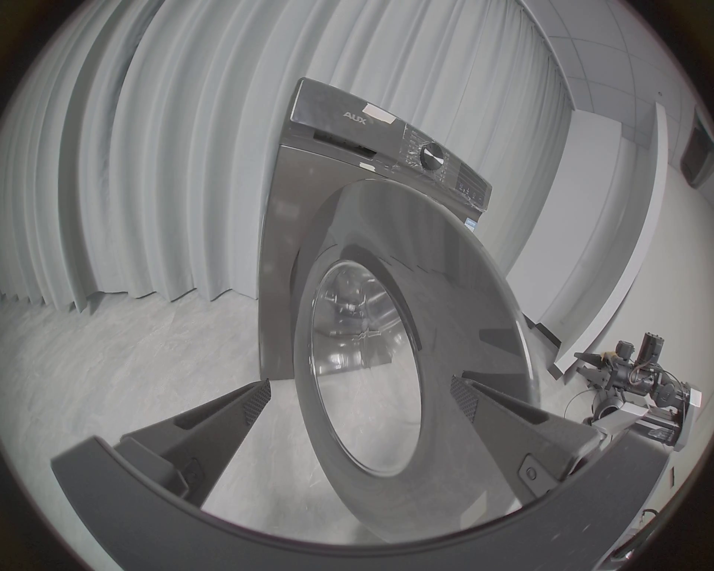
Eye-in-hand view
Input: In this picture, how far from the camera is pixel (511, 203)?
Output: 134.7 cm.
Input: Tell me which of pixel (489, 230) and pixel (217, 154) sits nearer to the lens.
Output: Pixel (217, 154).
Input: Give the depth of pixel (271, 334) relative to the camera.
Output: 49.8 cm.
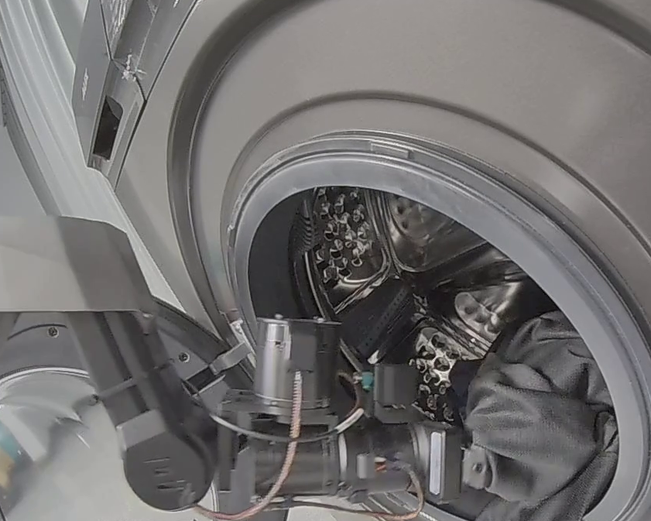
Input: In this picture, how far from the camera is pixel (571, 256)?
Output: 12.8 cm.
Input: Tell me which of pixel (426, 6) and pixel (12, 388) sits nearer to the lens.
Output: Pixel (426, 6).
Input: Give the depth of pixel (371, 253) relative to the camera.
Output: 59.7 cm.
